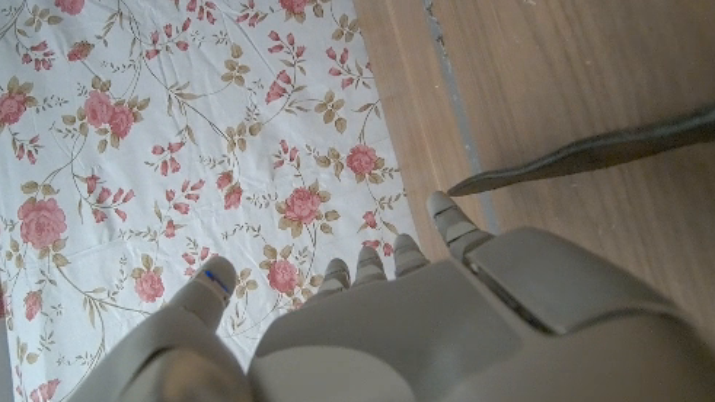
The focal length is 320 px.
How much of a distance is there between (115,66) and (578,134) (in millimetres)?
675

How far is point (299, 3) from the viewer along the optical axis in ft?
1.809

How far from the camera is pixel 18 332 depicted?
47.7 cm

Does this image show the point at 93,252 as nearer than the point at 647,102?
No

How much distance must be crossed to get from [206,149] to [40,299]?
1.173ft

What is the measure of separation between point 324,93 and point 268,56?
115 mm

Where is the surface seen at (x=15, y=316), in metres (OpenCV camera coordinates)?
(-0.578, 0.180, 0.481)

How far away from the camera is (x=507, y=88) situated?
0.201 meters

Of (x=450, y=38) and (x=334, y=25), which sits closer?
(x=450, y=38)

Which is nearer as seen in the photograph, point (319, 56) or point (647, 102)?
point (647, 102)

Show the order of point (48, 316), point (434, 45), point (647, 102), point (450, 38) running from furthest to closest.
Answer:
1. point (48, 316)
2. point (434, 45)
3. point (450, 38)
4. point (647, 102)

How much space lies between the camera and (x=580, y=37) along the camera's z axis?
0.145 metres

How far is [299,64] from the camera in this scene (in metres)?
0.544

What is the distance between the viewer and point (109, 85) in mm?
526

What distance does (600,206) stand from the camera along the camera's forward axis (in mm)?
159

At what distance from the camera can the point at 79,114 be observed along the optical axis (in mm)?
517

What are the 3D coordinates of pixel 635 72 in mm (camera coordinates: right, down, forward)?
(97, -42, 127)

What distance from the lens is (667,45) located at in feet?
0.380

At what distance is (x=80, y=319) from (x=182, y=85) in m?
0.400

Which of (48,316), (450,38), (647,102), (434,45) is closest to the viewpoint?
(647,102)

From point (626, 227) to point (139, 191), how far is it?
605 mm

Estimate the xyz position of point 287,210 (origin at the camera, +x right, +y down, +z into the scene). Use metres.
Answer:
(-0.118, 0.014, 0.524)

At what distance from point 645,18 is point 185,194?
0.555 meters
